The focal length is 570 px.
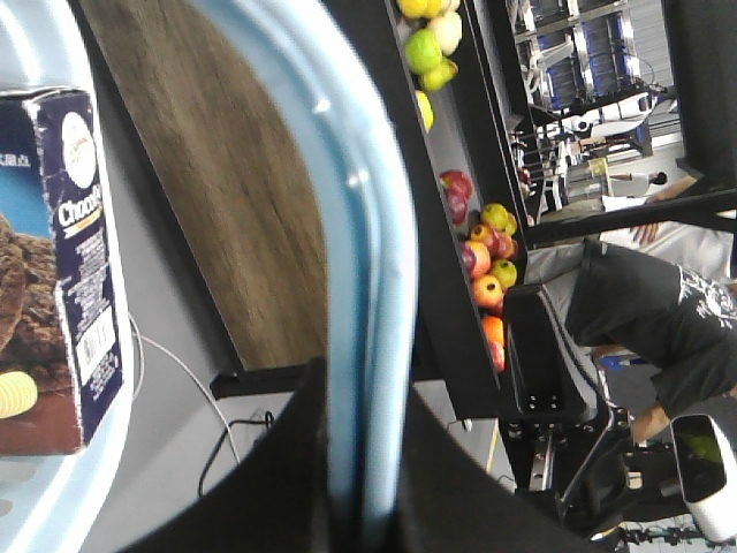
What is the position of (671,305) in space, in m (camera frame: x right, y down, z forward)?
(1.064, 0.182, 1.917)

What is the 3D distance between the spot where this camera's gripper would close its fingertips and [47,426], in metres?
0.166

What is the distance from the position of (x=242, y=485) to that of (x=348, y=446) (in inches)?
0.74

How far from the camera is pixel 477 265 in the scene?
1.172m

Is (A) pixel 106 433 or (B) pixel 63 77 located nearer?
(B) pixel 63 77

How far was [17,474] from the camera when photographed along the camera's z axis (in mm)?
236

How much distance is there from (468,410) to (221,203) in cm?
65.4

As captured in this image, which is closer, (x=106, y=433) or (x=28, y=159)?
(x=28, y=159)

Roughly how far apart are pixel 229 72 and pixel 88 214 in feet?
2.911

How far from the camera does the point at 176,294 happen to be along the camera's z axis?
4.426ft

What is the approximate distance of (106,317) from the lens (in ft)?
0.846

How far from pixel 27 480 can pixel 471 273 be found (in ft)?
3.255

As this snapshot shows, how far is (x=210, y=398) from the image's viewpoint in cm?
141.1

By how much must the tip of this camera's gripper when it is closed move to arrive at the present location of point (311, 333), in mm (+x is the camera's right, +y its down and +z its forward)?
(-95, 153, 1145)

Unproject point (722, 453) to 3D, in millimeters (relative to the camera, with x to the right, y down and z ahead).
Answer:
(201, 110, 311)

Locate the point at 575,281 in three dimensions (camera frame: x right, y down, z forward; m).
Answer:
(0.776, 0.106, 2.000)

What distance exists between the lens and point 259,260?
1222 mm

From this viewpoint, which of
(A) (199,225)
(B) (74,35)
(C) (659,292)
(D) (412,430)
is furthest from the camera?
(C) (659,292)

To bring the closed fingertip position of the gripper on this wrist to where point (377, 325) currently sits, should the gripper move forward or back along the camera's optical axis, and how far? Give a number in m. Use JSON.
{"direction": "back", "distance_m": 0.045}

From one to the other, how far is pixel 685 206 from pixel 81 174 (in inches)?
63.37

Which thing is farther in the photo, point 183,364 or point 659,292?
point 659,292

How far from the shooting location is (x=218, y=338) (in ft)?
4.585

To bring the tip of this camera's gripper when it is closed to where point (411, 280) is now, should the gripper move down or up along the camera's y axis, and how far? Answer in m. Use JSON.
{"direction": "up", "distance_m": 0.026}

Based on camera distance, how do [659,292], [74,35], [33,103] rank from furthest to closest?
[659,292]
[74,35]
[33,103]

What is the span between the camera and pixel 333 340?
0.255 feet

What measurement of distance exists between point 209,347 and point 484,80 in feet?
3.226

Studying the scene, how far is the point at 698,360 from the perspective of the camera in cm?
190.9
